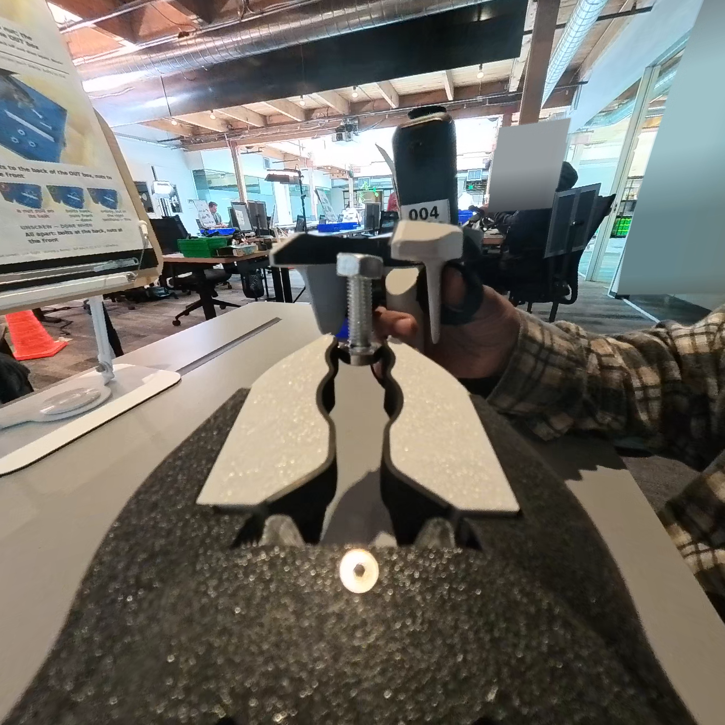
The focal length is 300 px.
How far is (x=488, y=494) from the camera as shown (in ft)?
0.22

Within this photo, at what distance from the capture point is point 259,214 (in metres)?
3.57

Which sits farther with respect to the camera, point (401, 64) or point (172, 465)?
point (401, 64)

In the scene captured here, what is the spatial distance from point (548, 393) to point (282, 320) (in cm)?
60.2

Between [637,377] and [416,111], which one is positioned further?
[637,377]

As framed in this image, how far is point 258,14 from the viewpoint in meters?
3.16

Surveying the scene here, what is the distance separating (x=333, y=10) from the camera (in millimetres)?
2930

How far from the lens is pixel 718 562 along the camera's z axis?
214 mm

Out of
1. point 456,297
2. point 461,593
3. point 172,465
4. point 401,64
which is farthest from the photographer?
point 401,64

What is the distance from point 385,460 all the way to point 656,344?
0.36 meters

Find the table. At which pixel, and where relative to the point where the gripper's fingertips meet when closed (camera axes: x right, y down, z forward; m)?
(117, 471), offset (-0.244, 0.118, 0.160)

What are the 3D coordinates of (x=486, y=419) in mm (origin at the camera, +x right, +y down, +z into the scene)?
(35, 16, 85)

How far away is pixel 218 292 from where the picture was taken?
453.7 centimetres

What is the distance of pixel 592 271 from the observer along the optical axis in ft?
14.23

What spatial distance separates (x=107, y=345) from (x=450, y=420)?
21.56 inches

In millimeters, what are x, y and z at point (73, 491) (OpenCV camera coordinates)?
(-268, 119, 282)

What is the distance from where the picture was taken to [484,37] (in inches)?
121.20

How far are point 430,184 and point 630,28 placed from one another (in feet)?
20.56

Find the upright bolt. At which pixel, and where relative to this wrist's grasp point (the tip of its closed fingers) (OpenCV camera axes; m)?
(358, 310), offset (-0.001, -0.010, -0.026)
